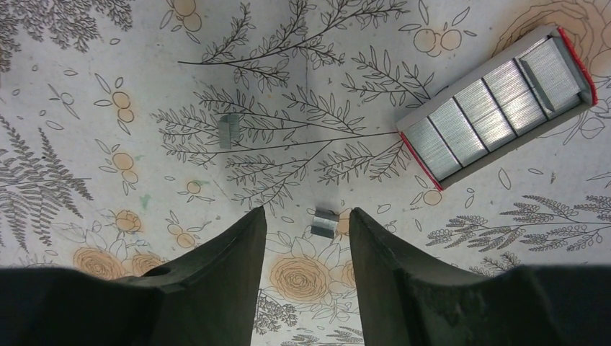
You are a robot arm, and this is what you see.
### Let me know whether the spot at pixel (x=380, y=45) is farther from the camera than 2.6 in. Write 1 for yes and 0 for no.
1

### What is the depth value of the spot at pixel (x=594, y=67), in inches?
Maybe 5.0 in.

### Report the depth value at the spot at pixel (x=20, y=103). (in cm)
Looks like 16.9 cm.

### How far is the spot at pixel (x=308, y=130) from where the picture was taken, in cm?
The depth is 15.5 cm.

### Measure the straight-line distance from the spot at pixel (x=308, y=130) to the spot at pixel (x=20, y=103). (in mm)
It comes to 159 mm.

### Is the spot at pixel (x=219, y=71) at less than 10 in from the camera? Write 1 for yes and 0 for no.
1

